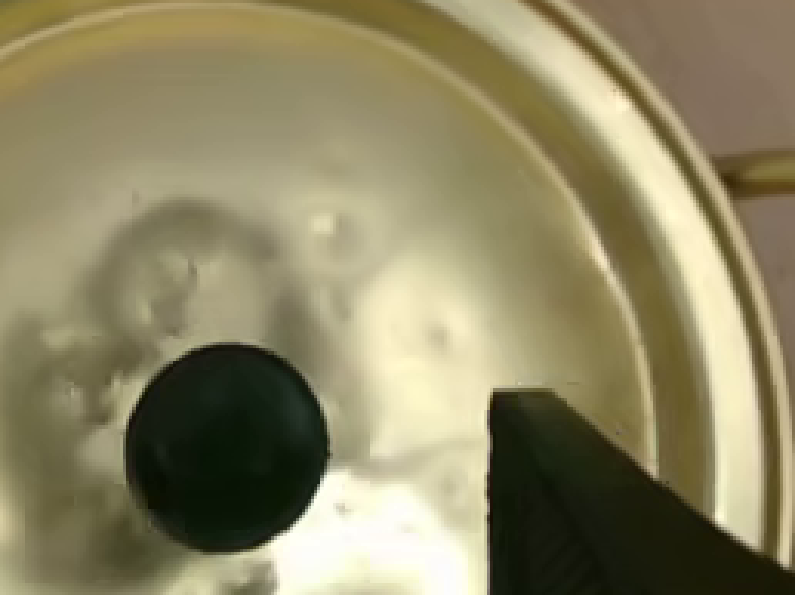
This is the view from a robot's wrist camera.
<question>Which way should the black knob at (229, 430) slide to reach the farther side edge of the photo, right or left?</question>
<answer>right</answer>
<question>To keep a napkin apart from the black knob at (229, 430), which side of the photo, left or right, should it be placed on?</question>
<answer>right</answer>
